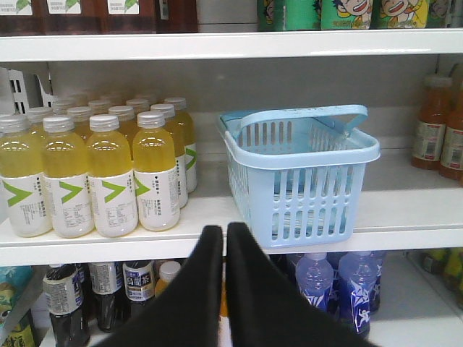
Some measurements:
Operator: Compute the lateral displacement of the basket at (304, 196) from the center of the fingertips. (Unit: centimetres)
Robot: 11.5 centimetres to the right
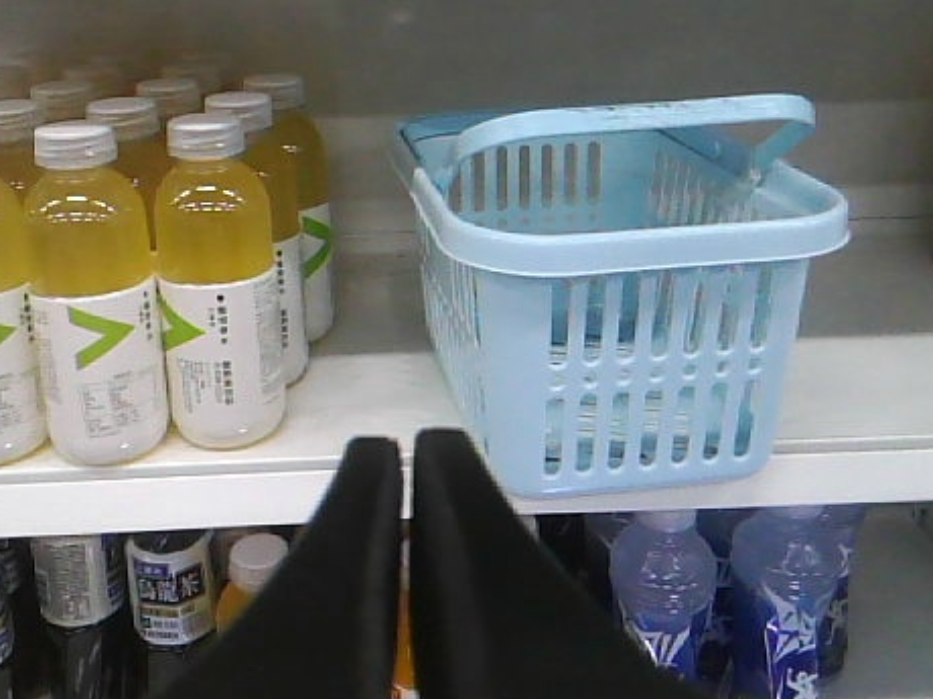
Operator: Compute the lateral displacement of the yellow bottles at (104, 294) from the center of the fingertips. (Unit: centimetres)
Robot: 14.6 centimetres to the left
